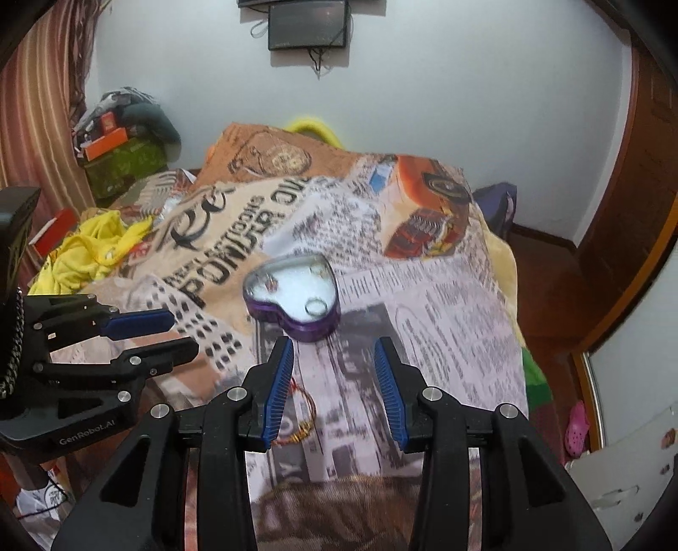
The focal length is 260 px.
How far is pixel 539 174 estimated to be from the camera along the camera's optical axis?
1.164 meters

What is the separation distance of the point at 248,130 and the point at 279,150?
0.142 meters

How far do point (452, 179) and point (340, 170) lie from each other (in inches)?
12.51

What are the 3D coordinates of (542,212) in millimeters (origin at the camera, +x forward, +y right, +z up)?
(1333, 1472, 475)

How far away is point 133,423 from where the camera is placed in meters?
0.079

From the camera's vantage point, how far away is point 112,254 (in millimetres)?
446

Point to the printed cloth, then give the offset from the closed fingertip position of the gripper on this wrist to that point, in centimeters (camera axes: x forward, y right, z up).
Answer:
[445, 305], offset (15.4, 13.2, 0.7)

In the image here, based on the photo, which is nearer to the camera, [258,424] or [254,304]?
[258,424]

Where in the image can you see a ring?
(315, 305)

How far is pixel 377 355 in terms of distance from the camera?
11.3 cm

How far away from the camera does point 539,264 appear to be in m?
1.308

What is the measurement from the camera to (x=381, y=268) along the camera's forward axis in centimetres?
32.4

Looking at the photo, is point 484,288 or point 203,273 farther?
point 484,288

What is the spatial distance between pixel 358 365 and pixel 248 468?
0.132 metres

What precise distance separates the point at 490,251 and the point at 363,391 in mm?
411

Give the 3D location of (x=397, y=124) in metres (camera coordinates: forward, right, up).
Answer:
(1.191, 0.358, 0.834)

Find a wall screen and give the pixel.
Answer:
(309, 23)

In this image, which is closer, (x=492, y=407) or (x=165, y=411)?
(x=165, y=411)

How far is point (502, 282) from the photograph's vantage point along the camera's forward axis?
430mm

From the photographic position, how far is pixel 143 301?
0.227 m
